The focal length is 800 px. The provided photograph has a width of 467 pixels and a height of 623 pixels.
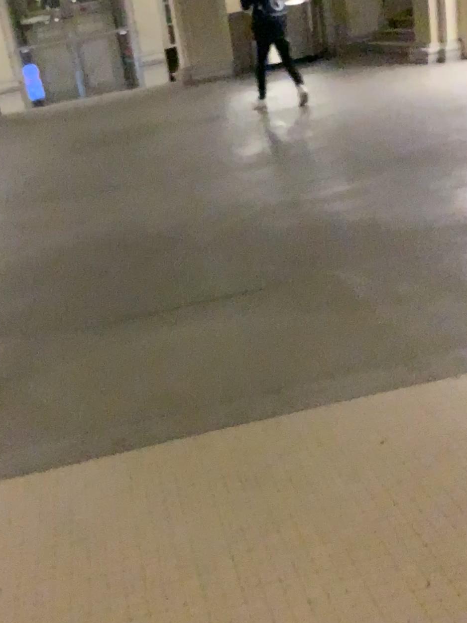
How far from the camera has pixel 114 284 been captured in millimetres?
4114

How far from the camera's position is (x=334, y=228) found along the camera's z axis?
4.42 meters

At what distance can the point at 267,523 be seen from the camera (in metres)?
2.01

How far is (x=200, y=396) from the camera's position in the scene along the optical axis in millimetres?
2769

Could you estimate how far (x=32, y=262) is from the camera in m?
4.73

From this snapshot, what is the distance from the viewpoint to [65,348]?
3420mm

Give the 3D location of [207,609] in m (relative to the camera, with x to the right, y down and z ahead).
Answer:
(-0.06, 0.66, 1.74)

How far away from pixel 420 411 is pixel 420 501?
46cm

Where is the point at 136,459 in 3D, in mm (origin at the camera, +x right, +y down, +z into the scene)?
(-297, 455, 2427)

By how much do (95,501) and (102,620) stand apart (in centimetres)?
51

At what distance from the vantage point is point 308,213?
4770 millimetres

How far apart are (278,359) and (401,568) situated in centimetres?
125

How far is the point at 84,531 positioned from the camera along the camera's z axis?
6.89ft

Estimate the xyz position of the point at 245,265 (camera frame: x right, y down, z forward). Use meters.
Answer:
(0.06, -0.23, 4.05)

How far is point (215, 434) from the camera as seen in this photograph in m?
2.50
